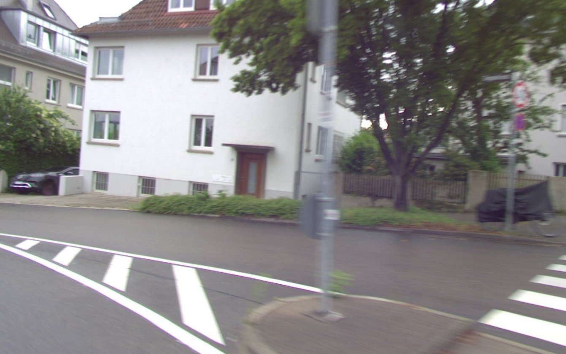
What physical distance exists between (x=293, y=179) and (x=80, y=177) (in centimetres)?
1091

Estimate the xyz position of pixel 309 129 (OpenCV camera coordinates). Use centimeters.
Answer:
(116, -202, 1810)

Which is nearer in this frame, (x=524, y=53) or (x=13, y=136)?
(x=524, y=53)

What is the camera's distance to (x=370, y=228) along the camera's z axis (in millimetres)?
10768

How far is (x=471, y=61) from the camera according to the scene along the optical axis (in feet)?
34.7

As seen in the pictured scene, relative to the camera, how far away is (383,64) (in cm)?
1019

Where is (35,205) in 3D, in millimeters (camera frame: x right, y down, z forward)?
(-9780, 1078, 17164)

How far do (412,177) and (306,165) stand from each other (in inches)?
271

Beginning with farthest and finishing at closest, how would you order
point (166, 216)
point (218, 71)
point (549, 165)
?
point (549, 165), point (218, 71), point (166, 216)

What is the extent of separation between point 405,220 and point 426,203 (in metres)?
5.07

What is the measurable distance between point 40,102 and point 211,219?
61.8 feet

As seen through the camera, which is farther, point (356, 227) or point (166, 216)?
point (166, 216)

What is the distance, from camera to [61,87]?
27835 mm

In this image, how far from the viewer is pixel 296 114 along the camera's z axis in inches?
649

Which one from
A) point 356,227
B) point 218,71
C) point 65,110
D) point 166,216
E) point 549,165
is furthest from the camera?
point 65,110

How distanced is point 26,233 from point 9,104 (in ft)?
46.9

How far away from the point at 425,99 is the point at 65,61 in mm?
25403

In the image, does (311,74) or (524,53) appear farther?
(311,74)

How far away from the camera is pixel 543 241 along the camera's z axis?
852 cm

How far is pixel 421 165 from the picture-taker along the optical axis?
11.5 meters

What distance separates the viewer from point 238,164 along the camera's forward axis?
57.3 feet

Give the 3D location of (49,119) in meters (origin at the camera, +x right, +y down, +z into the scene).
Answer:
(-12.49, -3.00, 22.96)

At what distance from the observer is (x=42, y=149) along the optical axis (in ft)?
72.1
